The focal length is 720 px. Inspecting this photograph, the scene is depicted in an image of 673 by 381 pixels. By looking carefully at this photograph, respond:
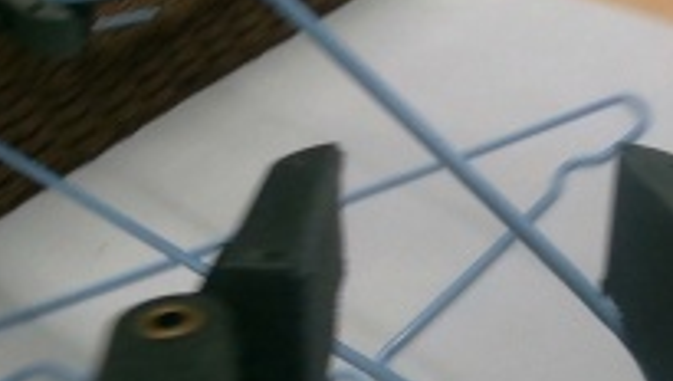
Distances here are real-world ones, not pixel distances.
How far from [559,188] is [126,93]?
255mm

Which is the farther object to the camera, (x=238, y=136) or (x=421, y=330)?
(x=238, y=136)

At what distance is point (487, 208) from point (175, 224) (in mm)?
163

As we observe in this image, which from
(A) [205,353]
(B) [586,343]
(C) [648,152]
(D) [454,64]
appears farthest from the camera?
(D) [454,64]

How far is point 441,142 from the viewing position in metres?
0.386

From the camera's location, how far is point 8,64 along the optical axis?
0.377 metres

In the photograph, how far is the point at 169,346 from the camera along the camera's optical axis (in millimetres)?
66

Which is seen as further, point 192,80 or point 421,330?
point 192,80

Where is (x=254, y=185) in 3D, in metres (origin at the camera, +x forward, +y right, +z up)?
(0.397, -0.044, 0.003)

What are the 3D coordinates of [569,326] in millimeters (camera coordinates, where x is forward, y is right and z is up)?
(297, 99, -58)

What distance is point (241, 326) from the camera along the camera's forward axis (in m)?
0.075

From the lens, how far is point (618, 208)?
0.303ft

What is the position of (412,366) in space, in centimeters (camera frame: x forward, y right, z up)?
(29.9, 3.2, -7.3)

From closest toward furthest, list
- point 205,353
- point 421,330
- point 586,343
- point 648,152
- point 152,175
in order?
1. point 205,353
2. point 648,152
3. point 586,343
4. point 421,330
5. point 152,175

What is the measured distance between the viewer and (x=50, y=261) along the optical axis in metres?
0.382

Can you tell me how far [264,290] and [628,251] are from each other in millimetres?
48

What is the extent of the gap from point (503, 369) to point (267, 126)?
0.211 m

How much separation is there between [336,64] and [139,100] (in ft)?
0.403

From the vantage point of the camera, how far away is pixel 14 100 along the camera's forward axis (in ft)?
1.280

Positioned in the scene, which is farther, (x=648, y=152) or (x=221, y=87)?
(x=221, y=87)

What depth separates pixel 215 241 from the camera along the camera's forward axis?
36.9 cm

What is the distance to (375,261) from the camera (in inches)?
13.53

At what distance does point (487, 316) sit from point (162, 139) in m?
0.230
